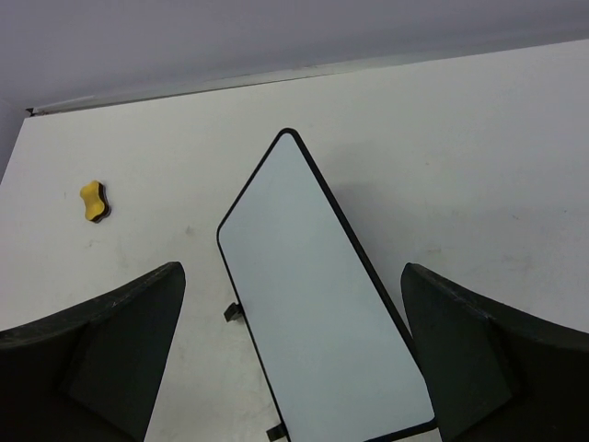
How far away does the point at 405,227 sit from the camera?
1.486 feet

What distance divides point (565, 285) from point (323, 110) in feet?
1.241

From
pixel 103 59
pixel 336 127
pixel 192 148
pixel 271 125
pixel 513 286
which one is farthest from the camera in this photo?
pixel 103 59

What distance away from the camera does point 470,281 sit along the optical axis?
41.0 centimetres

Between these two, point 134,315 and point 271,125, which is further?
point 271,125

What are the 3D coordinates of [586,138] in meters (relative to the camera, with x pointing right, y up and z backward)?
(0.345, 0.095, -0.420)

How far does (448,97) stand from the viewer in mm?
493

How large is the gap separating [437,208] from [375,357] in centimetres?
22.3

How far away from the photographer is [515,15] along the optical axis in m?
0.481

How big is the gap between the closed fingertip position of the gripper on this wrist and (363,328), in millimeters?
191

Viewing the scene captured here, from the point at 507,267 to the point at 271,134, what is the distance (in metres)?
0.369

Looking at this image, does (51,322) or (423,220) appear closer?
(51,322)

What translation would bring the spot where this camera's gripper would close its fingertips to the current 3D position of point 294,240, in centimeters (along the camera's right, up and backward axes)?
(0.4, -0.3, -22.4)

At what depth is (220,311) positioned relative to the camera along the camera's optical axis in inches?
19.48

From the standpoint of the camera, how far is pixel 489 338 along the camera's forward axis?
8.0 centimetres

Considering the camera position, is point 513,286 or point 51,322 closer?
point 51,322

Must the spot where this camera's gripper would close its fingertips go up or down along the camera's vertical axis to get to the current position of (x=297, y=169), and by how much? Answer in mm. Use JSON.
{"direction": "up", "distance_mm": 69}

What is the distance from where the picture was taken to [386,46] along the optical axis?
0.550m

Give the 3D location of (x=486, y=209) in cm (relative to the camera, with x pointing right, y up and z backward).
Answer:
(23.1, 1.2, -43.0)

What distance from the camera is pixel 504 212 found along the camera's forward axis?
16.63 inches

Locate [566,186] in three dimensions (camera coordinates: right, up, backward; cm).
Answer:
(31.4, 3.8, -41.0)

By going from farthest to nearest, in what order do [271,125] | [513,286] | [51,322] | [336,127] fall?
[271,125]
[336,127]
[513,286]
[51,322]

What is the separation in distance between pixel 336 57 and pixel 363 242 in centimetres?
31.4

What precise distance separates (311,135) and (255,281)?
0.238m

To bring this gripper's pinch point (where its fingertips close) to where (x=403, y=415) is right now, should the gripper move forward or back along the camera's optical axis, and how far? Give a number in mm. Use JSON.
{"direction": "forward", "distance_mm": 137}

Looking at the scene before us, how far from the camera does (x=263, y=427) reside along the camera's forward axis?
0.427 meters

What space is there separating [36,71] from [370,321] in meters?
0.805
